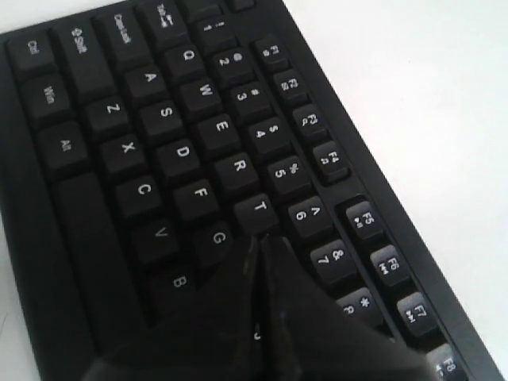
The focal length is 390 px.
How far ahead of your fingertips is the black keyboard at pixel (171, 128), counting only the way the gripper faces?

5.5 cm

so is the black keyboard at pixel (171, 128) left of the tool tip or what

yep

